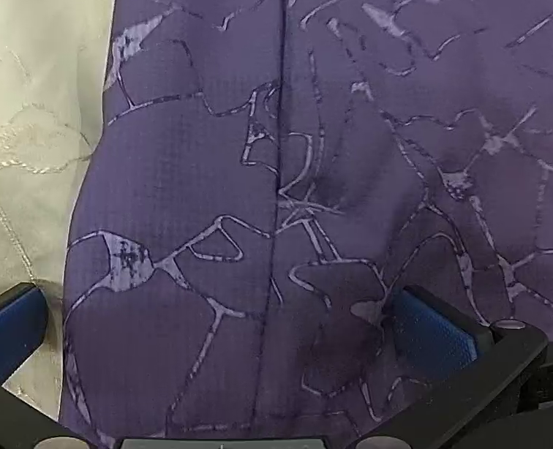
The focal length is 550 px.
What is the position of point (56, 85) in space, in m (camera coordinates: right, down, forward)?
(-0.068, -0.043, 0.158)

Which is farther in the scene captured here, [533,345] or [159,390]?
[159,390]

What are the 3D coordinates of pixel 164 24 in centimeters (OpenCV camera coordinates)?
(-3.3, -6.0, 15.6)

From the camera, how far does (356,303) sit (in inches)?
5.61

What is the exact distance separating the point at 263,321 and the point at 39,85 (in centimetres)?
10.0

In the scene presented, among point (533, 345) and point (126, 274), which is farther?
point (126, 274)

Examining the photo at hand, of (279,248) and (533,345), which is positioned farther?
(279,248)

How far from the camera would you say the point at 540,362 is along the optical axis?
0.09 m

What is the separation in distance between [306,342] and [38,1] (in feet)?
0.47

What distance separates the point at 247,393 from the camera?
13.2cm

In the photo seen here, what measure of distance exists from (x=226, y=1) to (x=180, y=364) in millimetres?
113

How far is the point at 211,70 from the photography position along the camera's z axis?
0.505 feet

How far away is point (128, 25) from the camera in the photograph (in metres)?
0.15

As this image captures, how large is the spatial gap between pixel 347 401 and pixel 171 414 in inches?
1.83

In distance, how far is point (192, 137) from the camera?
0.14m

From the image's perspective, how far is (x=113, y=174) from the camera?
0.447 feet

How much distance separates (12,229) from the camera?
142 millimetres

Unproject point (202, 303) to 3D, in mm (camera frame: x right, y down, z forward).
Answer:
(-18, 19, 131)

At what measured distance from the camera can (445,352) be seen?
109mm

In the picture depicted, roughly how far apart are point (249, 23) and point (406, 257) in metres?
0.09

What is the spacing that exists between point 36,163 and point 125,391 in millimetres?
71
